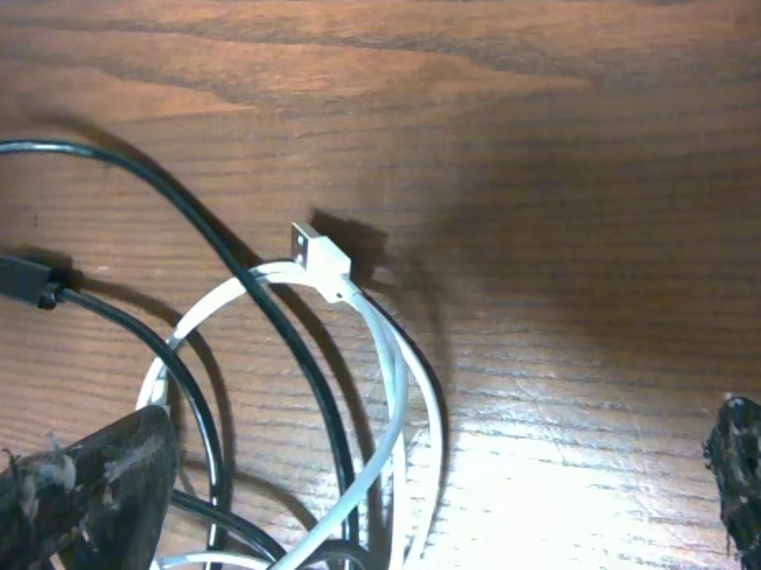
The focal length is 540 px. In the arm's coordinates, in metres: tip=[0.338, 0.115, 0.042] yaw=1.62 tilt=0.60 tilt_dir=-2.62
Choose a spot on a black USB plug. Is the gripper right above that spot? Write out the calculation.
Black USB plug: pixel (25, 280)
Where the gripper would land: (489, 418)
Error right in the image ≈ -0.162 m
Error up in the image ≈ 0.039 m
Image right, in the arm's axes = (cos(yaw), sin(yaw)) = (cos(1.62), sin(1.62)) = (-0.049, 0.999)
Image up, in the arm's axes = (-sin(yaw), cos(yaw)) = (-0.999, -0.049)
Move = error right × image right + error up × image up = -0.162 × (-0.049, 0.999) + 0.039 × (-0.999, -0.049) = (-0.031, -0.164) m
New position = tip + move = (0.338, 0.115) + (-0.031, -0.164) = (0.307, -0.049) m
Distance to move = √((-0.031)² + (-0.164)²) = 0.167 m
Lined up (within 0.02 m)? 0.167 ≥ 0.02, so no
